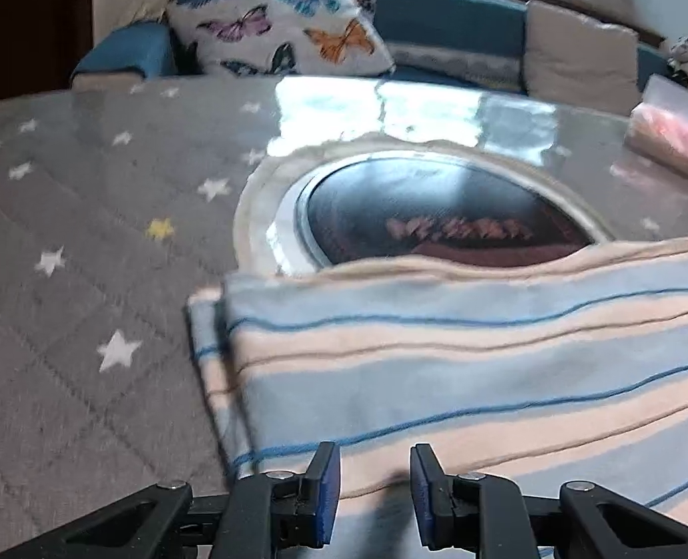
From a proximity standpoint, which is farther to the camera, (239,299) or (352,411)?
(239,299)

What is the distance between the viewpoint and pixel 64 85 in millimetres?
1875

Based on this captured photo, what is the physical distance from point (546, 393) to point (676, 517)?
0.092 m

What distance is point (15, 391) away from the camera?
0.201m

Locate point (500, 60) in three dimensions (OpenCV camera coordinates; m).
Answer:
(0.645, -0.955, 1.912)

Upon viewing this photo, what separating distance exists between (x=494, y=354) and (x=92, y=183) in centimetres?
32.0

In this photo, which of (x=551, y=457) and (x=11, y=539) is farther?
(x=551, y=457)

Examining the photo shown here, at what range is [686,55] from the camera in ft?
6.368

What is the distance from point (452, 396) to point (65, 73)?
2316 millimetres

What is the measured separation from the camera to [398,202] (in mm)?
374

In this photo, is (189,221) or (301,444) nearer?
(301,444)

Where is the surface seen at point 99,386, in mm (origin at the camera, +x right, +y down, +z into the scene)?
(-117, 48, 212)

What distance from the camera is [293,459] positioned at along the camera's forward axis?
0.576 feet

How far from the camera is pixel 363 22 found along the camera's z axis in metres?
1.541

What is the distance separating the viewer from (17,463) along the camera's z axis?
6.81 inches

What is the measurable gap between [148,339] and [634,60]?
7.732 ft

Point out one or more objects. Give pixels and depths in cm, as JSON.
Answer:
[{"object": "striped cloth", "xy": [479, 373], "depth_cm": 23.3}, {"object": "round dark panel", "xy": [439, 220], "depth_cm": 36.4}, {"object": "star-patterned table cover", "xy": [5, 333], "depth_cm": 22.8}]

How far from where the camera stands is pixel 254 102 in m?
0.506
